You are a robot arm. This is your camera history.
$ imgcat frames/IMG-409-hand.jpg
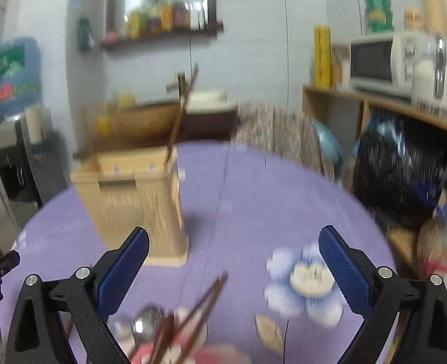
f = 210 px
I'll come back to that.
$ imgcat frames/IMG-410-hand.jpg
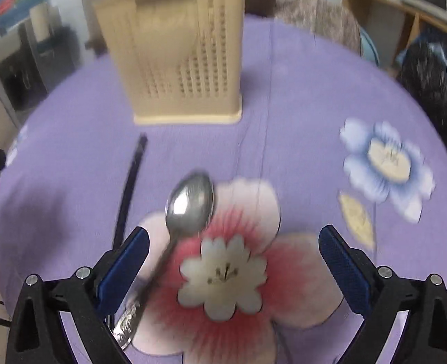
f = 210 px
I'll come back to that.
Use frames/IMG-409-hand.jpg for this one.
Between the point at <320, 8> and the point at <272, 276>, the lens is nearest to the point at <272, 276>.
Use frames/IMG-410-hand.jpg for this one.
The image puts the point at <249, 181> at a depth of 7 inches.
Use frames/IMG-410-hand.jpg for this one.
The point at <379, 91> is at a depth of 11 inches.
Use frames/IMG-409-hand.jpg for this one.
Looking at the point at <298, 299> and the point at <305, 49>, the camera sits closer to the point at <298, 299>.
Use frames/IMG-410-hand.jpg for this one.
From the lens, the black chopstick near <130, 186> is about 7 inches away.
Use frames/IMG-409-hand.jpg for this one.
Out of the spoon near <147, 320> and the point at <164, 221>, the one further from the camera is the point at <164, 221>.
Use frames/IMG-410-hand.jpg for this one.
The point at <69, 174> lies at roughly 8 inches from the camera.
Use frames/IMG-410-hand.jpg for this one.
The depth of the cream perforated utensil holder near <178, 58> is 7 inches.
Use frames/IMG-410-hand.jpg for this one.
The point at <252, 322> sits 5 inches from the camera.
